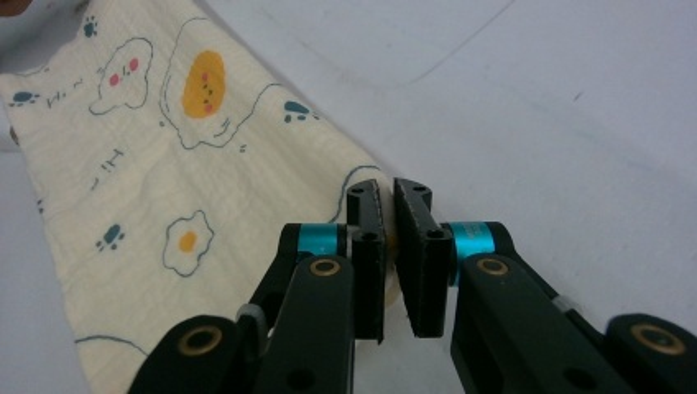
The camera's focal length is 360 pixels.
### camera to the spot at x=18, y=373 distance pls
15.9 cm

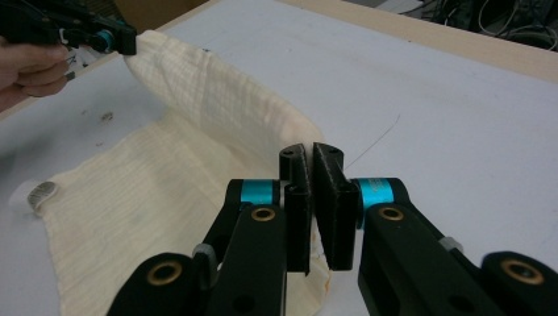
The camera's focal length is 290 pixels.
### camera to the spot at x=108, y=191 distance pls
29.1 cm

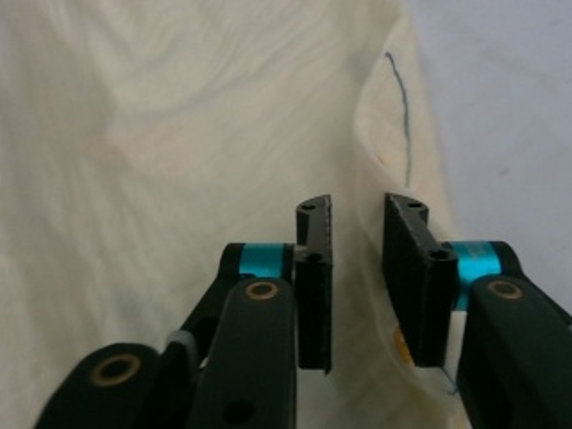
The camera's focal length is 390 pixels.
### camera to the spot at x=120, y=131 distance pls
16.1 cm

